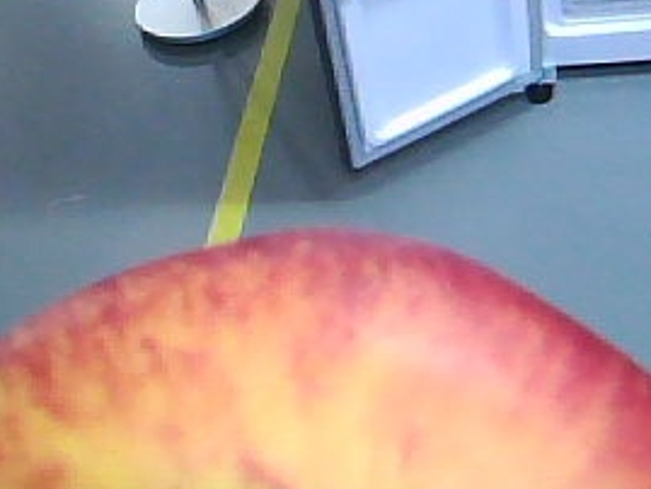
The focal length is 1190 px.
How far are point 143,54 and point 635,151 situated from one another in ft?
3.296

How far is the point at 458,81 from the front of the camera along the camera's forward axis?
190.6 cm

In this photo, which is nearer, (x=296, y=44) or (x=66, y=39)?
(x=296, y=44)

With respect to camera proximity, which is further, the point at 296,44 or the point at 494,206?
the point at 296,44

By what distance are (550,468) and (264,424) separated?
0.068 ft

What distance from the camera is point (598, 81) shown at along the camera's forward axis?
203.2 centimetres

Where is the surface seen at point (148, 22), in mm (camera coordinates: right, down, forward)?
(-359, -449, 2395)

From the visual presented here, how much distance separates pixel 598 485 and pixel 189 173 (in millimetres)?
1985

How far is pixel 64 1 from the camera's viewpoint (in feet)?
8.500

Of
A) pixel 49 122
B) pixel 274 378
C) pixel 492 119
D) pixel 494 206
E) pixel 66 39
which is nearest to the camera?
pixel 274 378

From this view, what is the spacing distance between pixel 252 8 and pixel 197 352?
7.624 ft

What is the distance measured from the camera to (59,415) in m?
0.090

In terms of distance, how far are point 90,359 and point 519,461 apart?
0.108 feet

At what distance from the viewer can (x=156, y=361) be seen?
9.1 centimetres

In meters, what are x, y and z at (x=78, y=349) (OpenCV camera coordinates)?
(-0.019, 0.008, 0.093)

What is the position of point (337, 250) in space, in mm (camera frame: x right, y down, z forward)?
(1, 1, 98)

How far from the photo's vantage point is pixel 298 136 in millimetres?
2067

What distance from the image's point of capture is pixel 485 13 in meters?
1.846

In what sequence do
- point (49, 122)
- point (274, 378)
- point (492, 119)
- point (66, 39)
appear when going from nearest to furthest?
1. point (274, 378)
2. point (492, 119)
3. point (49, 122)
4. point (66, 39)

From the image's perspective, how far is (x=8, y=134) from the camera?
7.363ft

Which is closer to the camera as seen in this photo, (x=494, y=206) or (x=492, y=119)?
(x=494, y=206)

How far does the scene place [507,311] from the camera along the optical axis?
9.5cm

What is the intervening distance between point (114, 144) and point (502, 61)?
715 mm
